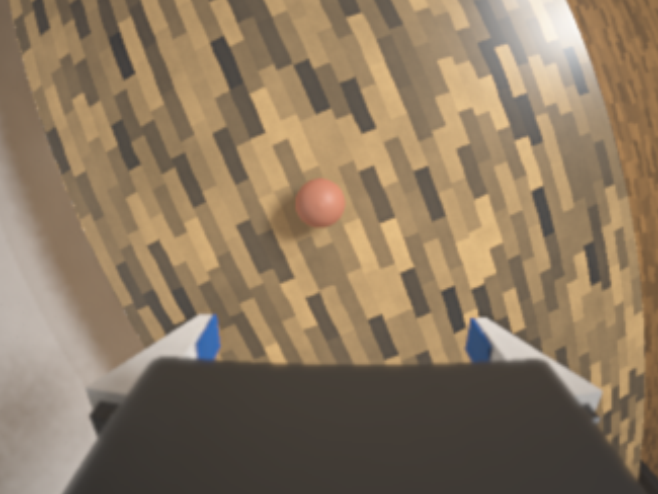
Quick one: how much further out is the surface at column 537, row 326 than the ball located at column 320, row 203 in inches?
3.0 inches

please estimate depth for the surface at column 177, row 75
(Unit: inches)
13.3 inches

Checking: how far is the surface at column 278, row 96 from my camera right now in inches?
13.6 inches

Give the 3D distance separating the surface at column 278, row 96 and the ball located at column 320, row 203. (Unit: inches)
4.3 inches

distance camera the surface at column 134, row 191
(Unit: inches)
14.3 inches

